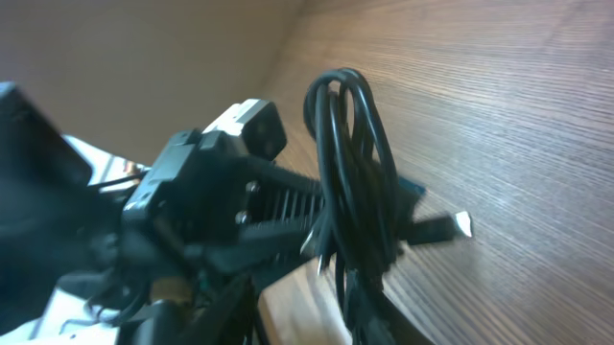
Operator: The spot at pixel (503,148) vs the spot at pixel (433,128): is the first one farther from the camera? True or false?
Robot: False
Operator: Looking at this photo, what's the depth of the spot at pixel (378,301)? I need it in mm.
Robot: 71
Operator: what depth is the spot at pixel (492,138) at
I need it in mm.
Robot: 256
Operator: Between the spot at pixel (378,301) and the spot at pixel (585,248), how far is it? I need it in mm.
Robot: 191
